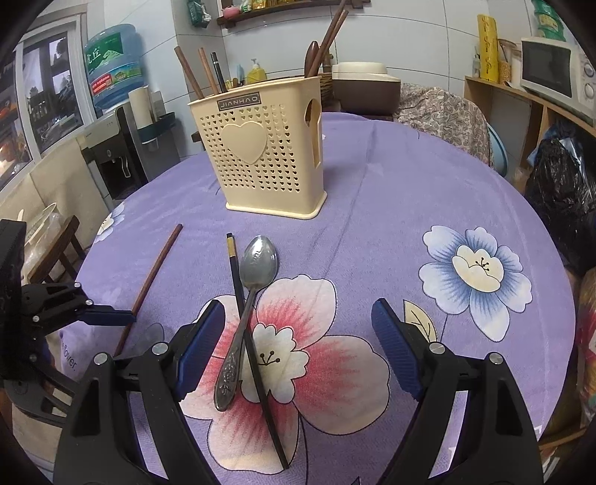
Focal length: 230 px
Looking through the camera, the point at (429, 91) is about 56.3 centimetres away.
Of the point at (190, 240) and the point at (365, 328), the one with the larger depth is the point at (190, 240).
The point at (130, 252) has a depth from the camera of 27.0 centimetres.
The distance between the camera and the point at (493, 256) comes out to 18.2 centimetres.
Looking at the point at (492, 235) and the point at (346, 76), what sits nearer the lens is the point at (492, 235).
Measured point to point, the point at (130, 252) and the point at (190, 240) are 11.0 centimetres apart.
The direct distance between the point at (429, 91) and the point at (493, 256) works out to 68.7 centimetres.
